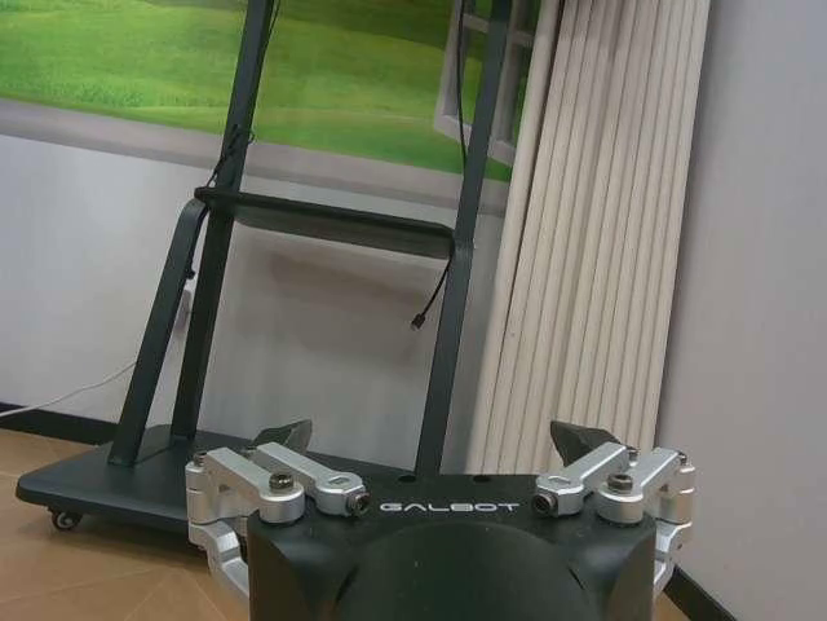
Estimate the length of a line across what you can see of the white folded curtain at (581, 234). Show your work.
Physical span ≈ 36.5 cm
Edges: (505, 222), (677, 250)
Span in the image = √((677 − 505)² + (250 − 222)²) = 174 px
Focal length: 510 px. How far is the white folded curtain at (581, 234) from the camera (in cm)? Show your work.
Distance = focal length × physical span ÷ span in the image = 510 × 36.5 ÷ 174 = 107.0 cm
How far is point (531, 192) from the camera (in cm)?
105.4
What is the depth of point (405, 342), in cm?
119.2
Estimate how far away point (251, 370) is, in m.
1.20
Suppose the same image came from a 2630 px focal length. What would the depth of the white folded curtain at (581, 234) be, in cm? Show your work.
Distance = focal length × physical span ÷ span in the image = 2630 × 36.5 ÷ 174 = 551.7 cm
